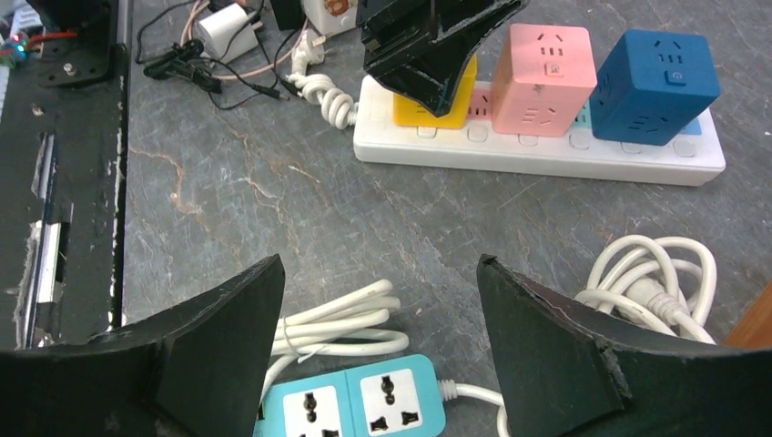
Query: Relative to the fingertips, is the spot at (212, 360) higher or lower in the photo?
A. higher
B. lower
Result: B. lower
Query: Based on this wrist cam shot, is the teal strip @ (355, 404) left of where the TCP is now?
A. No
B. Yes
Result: B. Yes
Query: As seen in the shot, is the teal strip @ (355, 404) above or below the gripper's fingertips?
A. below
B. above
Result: A. below
